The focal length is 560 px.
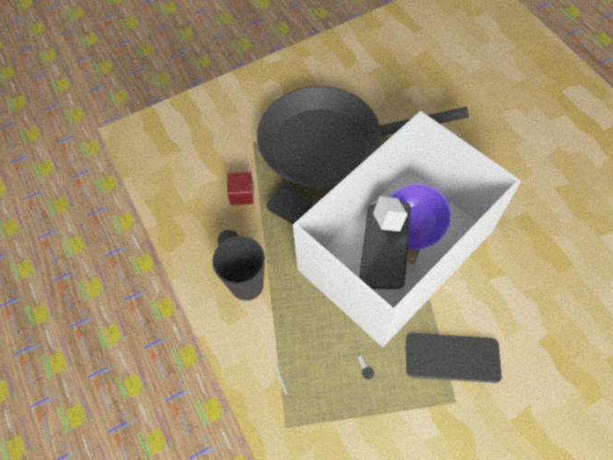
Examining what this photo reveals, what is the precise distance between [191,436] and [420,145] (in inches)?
41.19

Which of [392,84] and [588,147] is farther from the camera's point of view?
[392,84]

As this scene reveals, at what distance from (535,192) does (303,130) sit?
0.47 m

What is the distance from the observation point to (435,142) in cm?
95.9

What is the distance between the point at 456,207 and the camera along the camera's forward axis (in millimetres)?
1043

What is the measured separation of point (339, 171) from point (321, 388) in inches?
16.35

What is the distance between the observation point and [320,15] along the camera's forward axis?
228.7cm

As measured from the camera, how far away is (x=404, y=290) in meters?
0.97

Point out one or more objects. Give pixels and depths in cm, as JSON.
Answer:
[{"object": "pan", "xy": [325, 134], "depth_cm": 112.8}, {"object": "box", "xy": [289, 204], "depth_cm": 103.2}, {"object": "phone", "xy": [384, 253], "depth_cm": 91.9}]

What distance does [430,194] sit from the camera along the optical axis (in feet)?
3.18

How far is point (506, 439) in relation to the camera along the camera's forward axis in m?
0.86

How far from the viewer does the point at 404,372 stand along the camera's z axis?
908 millimetres

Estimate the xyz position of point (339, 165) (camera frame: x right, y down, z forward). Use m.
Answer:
(0.065, -0.126, 1.092)

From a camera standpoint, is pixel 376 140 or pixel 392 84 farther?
pixel 392 84

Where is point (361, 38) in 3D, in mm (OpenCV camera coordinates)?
(124, -428, 1253)

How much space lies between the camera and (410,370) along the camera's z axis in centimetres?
90.2

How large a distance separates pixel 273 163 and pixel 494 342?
0.51 metres

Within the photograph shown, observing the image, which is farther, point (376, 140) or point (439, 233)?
point (376, 140)
